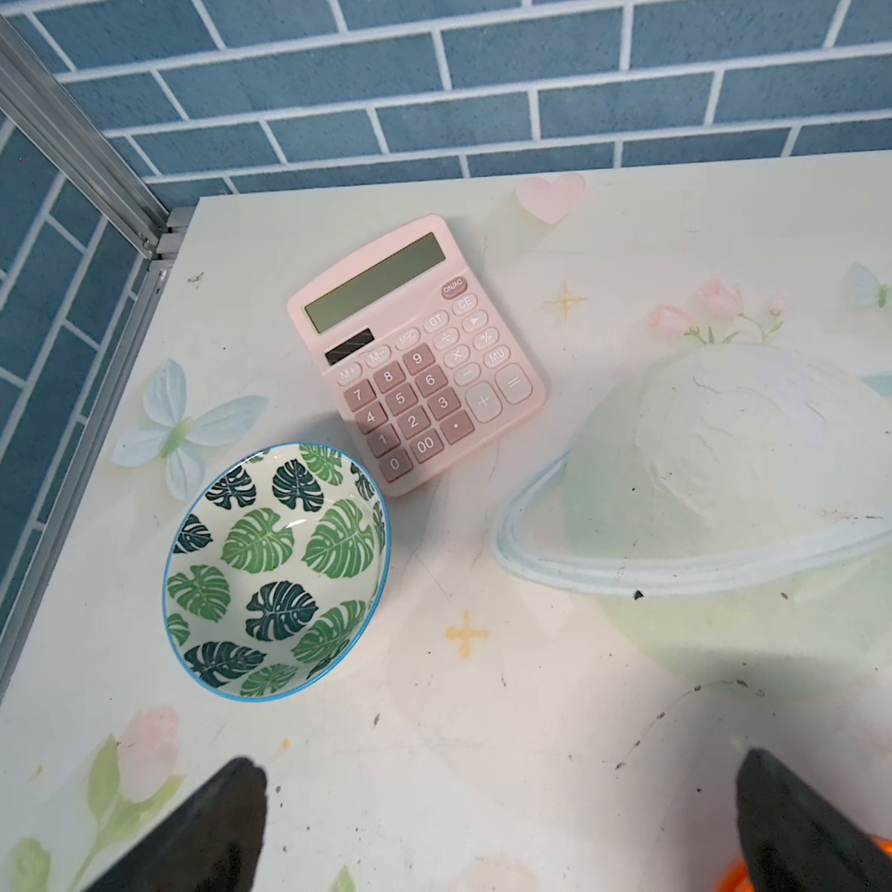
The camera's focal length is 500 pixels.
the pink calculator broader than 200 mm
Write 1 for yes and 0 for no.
0
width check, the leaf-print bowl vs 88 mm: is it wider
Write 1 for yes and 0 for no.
1
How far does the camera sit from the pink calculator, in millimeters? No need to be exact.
314 mm.
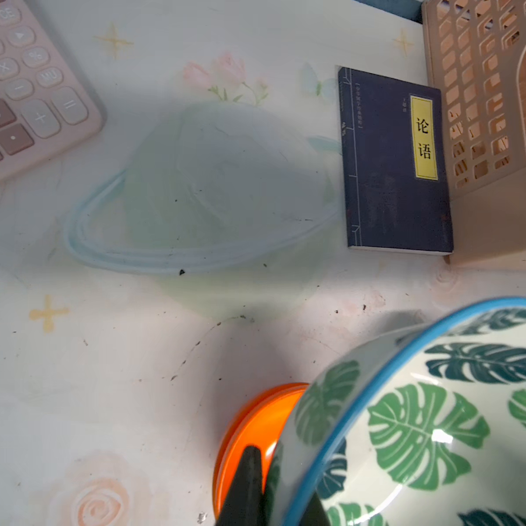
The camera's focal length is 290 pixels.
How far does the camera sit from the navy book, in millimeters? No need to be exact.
326 mm.
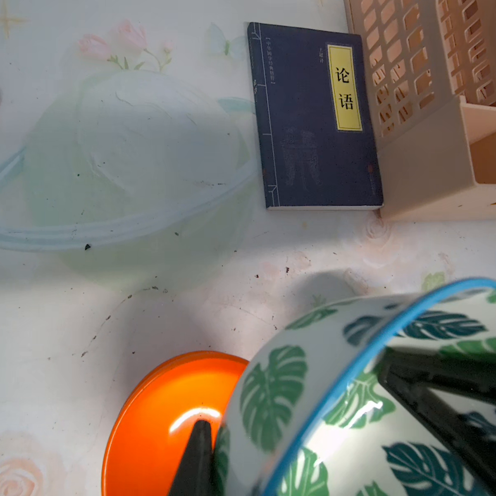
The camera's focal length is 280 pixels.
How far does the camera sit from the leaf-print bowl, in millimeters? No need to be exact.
57 mm.
